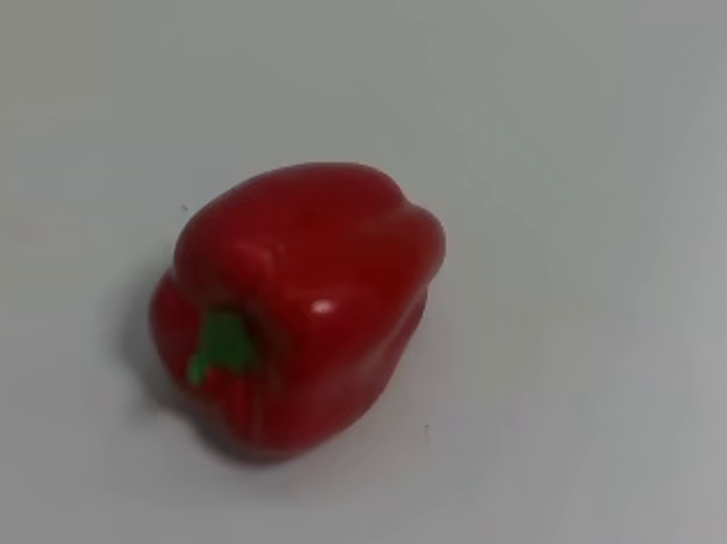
<question>What's the minimum gripper opening that fits around the red bell pepper at (x=291, y=298)? (Unit: centimetres) Round it. Tell me briefly.</question>
<answer>The real-world width of the red bell pepper at (x=291, y=298) is close to 9 centimeters.</answer>
<question>depth from camera for the red bell pepper at (x=291, y=298)
(Unit: centimetres) Round it. Tell me briefly.</question>
<answer>In camera coordinates, the red bell pepper at (x=291, y=298) has a depth of 37 centimeters.</answer>
